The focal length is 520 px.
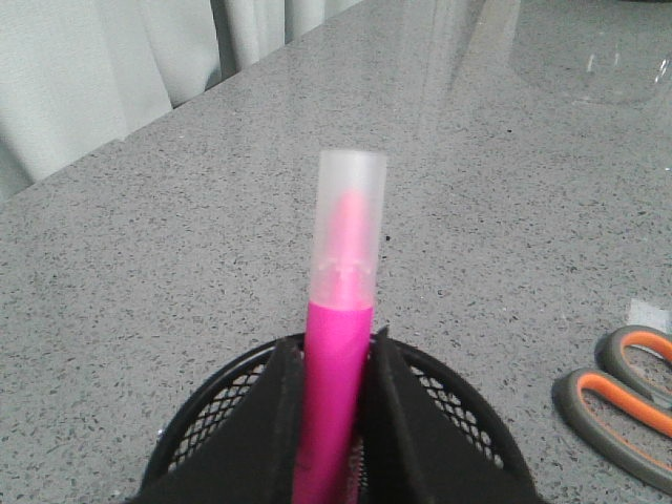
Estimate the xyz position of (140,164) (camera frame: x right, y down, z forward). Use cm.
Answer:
(-14.3, -4.8, 37.8)

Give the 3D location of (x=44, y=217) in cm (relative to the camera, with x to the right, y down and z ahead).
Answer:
(-18.5, -0.8, 33.1)

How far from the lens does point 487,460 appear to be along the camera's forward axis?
0.071 meters

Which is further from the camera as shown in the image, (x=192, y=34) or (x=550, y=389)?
(x=192, y=34)

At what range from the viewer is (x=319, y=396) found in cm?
10.5

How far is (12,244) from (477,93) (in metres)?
0.391

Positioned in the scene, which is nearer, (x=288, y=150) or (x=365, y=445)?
(x=365, y=445)

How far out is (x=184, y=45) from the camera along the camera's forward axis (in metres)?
0.482

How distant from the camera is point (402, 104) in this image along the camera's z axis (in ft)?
1.525

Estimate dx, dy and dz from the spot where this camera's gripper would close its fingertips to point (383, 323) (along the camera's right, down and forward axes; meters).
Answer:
(0.025, 0.016, 0.159)

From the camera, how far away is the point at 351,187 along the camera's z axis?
0.103 m

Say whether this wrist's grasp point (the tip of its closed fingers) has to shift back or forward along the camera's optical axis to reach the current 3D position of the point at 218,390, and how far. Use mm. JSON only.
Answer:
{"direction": "forward", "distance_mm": 24}

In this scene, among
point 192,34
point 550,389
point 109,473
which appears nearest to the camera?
point 109,473

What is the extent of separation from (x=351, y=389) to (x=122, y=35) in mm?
347

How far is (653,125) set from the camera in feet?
1.479

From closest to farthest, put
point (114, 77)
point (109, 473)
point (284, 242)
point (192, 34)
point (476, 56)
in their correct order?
1. point (109, 473)
2. point (284, 242)
3. point (114, 77)
4. point (192, 34)
5. point (476, 56)

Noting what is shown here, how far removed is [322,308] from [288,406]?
24mm

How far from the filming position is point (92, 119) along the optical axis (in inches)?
14.80

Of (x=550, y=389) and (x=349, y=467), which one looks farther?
(x=550, y=389)

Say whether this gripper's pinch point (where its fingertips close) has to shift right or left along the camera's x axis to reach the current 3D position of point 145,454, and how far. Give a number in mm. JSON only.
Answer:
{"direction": "left", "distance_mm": 80}

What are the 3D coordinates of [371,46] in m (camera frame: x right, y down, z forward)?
(0.037, -0.199, 0.562)

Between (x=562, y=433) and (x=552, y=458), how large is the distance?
0.014 m

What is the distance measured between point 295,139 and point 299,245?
125 mm

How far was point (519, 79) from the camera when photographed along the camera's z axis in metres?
0.511

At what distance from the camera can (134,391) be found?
241 millimetres

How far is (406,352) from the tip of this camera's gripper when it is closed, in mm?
38

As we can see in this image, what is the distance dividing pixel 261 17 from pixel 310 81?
91 mm
